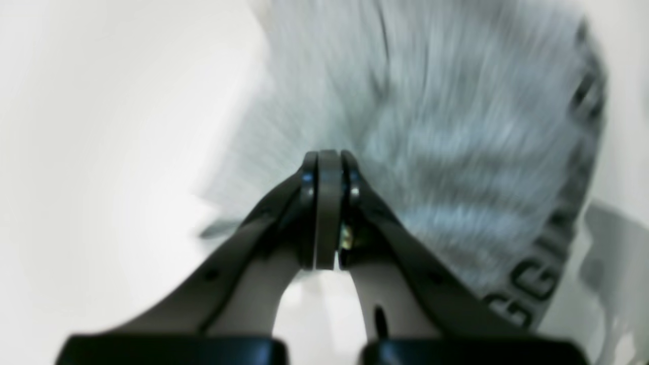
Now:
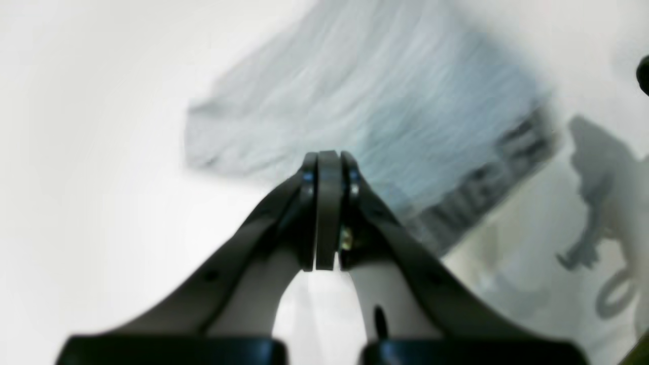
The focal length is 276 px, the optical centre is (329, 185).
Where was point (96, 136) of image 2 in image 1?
[24, 212]
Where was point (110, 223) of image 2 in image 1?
[58, 319]
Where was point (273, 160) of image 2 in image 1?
hidden
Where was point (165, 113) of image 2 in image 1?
[108, 175]
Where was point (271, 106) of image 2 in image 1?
[244, 156]
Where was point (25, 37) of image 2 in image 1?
out of view
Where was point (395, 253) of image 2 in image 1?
on the gripper
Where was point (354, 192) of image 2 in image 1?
on the gripper
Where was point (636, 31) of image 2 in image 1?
out of view
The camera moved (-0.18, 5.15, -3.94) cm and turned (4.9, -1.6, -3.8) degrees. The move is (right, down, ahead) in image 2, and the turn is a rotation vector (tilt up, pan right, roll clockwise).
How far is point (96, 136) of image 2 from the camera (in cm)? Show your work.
Match in image 1: (24, 212)
Lens distortion: too large to triangulate
Depth ≈ 19.3 cm
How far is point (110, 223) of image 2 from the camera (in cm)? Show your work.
Match in image 1: (58, 319)
Lens distortion: too large to triangulate
Depth ≈ 18.8 cm
